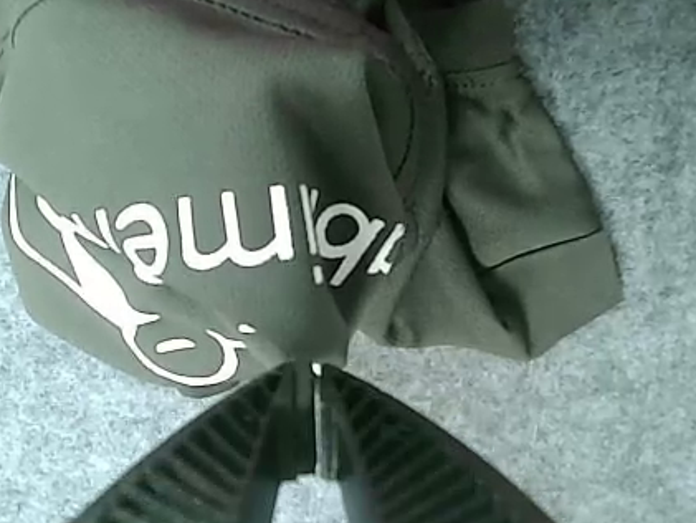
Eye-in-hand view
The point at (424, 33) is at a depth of 18.9 cm.
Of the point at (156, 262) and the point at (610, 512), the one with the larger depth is the point at (610, 512).
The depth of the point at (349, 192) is 14.3 cm.
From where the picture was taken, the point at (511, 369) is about 22.5 cm away.
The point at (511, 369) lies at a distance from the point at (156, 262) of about 12.8 cm.
